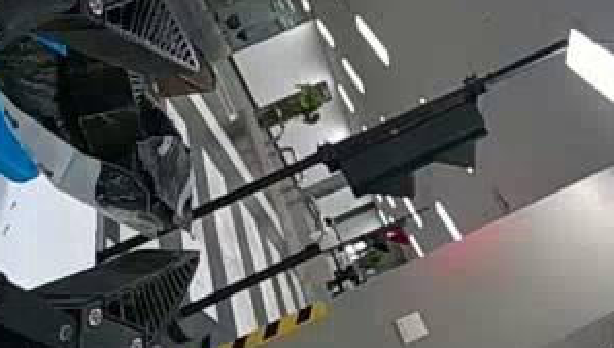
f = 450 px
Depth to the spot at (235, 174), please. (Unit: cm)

629.8 cm

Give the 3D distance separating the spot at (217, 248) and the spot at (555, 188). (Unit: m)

2.848 m

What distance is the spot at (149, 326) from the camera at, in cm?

18.0 cm

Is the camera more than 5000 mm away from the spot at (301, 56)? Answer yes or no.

Yes

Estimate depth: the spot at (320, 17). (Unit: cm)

740.7 cm

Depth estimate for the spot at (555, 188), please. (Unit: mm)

3362 mm

